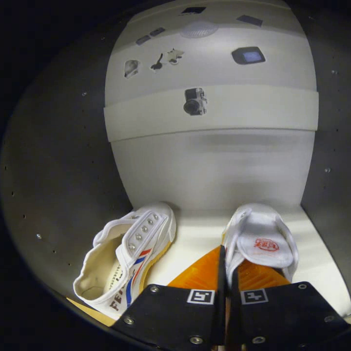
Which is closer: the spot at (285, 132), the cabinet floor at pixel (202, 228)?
The spot at (285, 132).
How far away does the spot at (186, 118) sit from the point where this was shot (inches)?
Roughly 8.2 in.
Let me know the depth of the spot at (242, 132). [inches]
Roughly 7.5 in.
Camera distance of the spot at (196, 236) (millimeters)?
Roughly 220 mm.
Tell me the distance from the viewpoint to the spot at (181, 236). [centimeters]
Roughly 22.7 cm.
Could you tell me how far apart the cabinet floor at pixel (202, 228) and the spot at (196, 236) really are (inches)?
Roughly 0.8 in.
